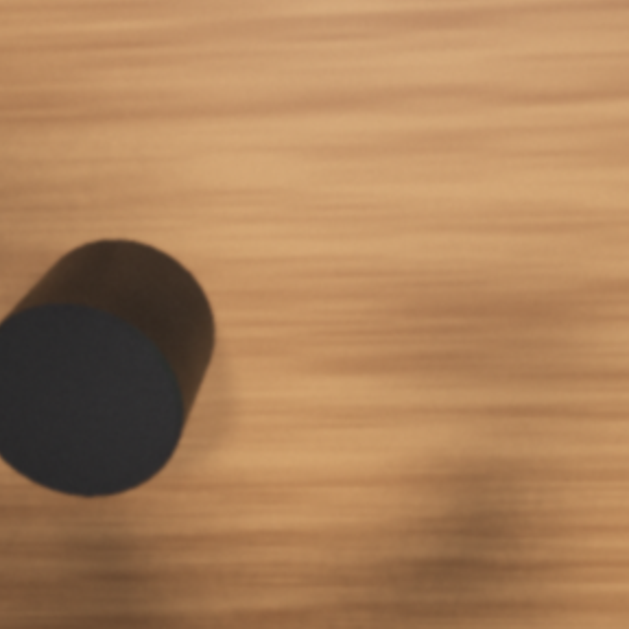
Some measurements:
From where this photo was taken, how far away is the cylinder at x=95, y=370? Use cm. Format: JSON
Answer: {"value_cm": 15.0}
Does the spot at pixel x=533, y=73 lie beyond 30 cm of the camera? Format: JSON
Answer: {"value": false}
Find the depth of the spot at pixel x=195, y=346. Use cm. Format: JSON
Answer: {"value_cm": 16.5}
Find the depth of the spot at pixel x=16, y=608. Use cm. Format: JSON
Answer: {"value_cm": 21.0}
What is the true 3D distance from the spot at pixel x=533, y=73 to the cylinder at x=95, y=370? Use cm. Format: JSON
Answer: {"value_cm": 8.4}
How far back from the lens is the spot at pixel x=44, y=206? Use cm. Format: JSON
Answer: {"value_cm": 17.7}
